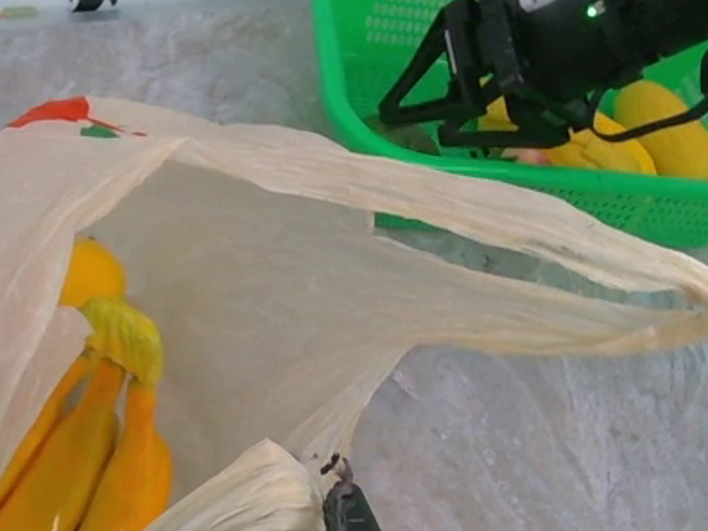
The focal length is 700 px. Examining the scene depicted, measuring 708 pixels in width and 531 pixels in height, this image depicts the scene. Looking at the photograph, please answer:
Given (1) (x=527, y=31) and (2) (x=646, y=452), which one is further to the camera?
(2) (x=646, y=452)

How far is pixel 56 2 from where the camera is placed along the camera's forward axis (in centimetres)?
58.7

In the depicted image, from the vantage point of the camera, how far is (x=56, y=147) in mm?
210

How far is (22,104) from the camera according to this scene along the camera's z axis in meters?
0.492

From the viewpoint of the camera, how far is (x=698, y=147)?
57.1 centimetres

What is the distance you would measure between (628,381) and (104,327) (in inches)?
13.55

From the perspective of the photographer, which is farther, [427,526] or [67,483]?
[427,526]

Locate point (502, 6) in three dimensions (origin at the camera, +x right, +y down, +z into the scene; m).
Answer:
(0.081, -0.142, 0.392)

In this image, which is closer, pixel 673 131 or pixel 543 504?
pixel 543 504

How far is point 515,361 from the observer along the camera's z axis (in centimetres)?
46.0

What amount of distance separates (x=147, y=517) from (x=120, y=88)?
343 mm

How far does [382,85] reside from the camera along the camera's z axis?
0.598 meters

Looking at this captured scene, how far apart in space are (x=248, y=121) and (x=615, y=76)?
0.267 m

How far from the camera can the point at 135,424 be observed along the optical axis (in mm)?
306

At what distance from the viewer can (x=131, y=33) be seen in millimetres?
568

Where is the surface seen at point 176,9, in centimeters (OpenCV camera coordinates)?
(-15.6, -22.4, 61.2)

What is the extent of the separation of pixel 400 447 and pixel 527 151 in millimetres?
226
